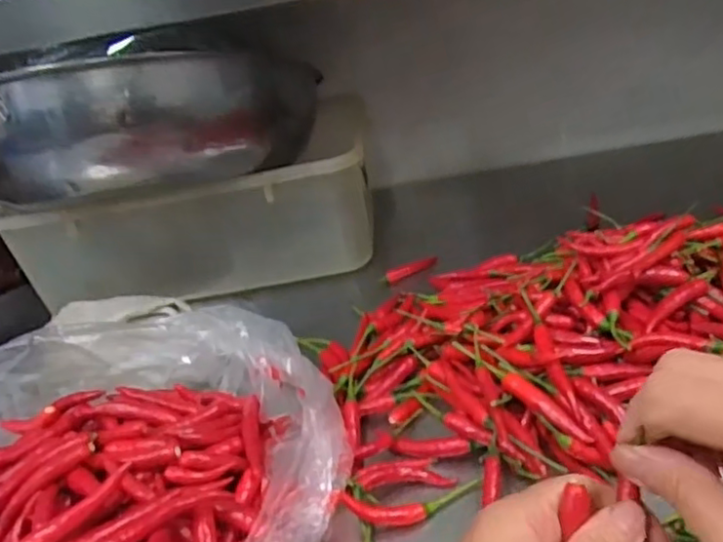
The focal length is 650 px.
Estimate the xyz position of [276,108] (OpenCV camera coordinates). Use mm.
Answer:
(-78, -150, 607)

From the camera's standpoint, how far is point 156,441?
15.74 inches

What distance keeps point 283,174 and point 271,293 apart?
0.137 m

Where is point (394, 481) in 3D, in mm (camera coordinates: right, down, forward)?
(20, 128, 396)

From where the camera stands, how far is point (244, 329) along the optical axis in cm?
46.8

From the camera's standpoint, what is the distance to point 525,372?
16.33 inches

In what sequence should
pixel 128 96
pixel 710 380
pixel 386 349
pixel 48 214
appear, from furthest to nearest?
pixel 48 214
pixel 128 96
pixel 386 349
pixel 710 380

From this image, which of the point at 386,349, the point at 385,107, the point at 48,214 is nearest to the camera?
the point at 386,349

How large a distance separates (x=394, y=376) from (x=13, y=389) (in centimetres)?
25.4

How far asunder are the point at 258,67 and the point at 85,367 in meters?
0.293

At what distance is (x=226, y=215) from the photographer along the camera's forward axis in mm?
668

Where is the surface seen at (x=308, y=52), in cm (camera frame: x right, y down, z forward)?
(-5.7, -24.1, 72.3)

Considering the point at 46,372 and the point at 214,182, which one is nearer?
the point at 46,372

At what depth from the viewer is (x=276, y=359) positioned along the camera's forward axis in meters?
0.464

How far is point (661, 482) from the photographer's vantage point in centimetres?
23.8

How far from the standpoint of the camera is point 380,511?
377 millimetres

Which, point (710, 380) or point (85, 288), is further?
point (85, 288)

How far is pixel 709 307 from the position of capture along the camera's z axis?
43.5 cm

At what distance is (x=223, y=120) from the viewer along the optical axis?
0.588m

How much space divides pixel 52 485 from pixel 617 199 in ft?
2.466

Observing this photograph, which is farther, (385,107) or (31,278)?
(385,107)

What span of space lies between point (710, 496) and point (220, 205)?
1.735ft

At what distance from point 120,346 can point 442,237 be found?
0.498m
